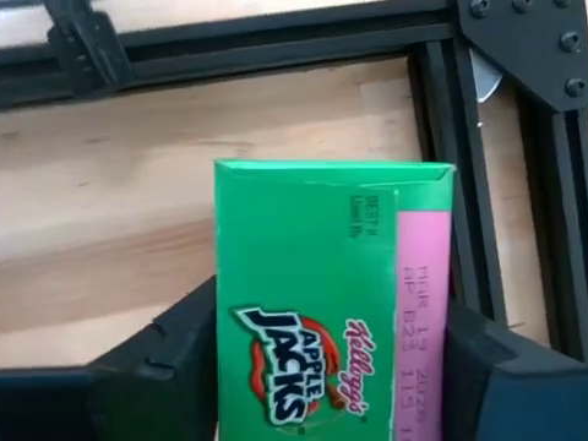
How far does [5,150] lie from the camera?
166mm

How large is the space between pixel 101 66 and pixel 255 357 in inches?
5.04

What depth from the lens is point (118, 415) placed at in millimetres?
40

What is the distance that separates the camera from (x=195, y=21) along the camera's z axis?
0.569ft

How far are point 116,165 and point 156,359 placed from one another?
5.37 inches

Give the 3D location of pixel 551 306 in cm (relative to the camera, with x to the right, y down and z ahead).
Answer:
(12.5, 4.2, 19.8)

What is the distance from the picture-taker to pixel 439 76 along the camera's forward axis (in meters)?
0.178

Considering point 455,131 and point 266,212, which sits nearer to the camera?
point 266,212

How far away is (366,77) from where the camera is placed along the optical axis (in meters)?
0.190

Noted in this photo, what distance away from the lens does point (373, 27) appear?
0.571 ft

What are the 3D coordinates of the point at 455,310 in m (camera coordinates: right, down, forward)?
(0.032, 0.018, 0.080)

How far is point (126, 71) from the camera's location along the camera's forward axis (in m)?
0.152

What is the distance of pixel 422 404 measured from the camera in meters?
0.072

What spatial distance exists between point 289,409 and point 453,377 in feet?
0.097

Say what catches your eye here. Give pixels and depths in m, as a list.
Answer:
- green cereal box [331, 320]: 0.069 m

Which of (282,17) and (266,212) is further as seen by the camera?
(282,17)

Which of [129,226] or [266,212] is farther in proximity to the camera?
[129,226]
